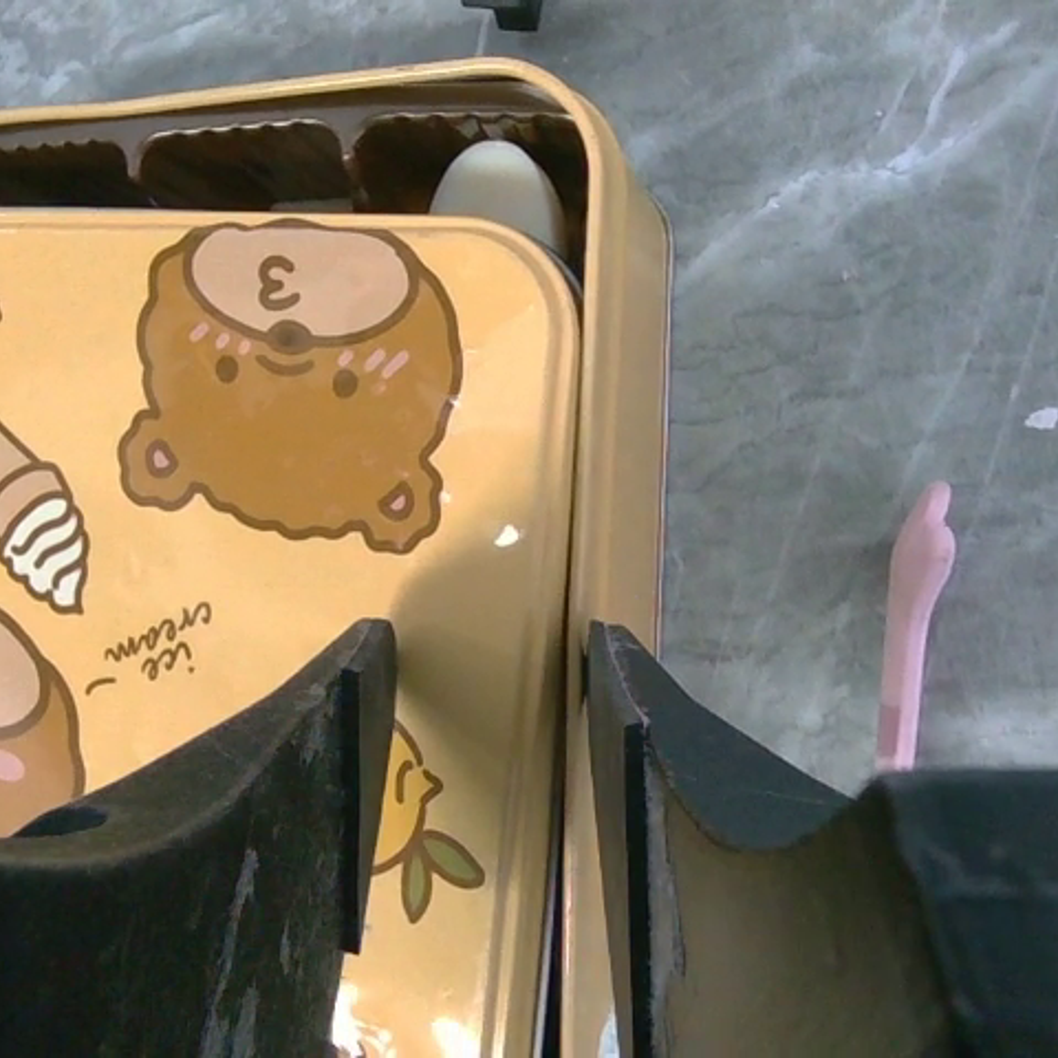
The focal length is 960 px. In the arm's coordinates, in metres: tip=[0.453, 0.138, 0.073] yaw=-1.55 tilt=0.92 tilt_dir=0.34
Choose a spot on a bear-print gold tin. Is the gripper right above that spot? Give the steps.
Bear-print gold tin: at (203, 413)
Where the gripper would land: (491, 644)
Gap right in the picture ≈ -0.048 m
Gap up in the picture ≈ 0.037 m
Picture right, in the arm's axes = (cos(yaw), sin(yaw)) = (cos(-1.55), sin(-1.55)) = (0.021, -1.000)
Picture up, in the arm's axes = (-sin(yaw), cos(yaw)) = (1.000, 0.021)
Move = gap right × picture right + gap up × picture up = -0.048 × (0.021, -1.000) + 0.037 × (1.000, 0.021) = (0.036, 0.049) m
Goal = tip + move = (0.453, 0.138) + (0.036, 0.049) = (0.489, 0.187) m
Length of the move = √(0.036² + 0.049²) = 0.061 m
Lined up (within 0.02 m)? 0.061 ≥ 0.02, so no
